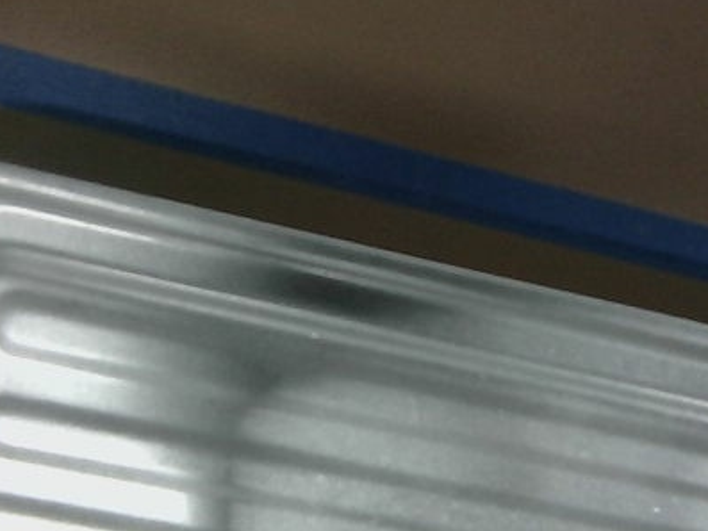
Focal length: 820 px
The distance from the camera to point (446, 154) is 5.9in.
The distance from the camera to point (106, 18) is 5.7in.
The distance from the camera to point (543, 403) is 6.2in.
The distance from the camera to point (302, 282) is 6.0in.
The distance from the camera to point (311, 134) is 5.9in.
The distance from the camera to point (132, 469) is 6.2in.
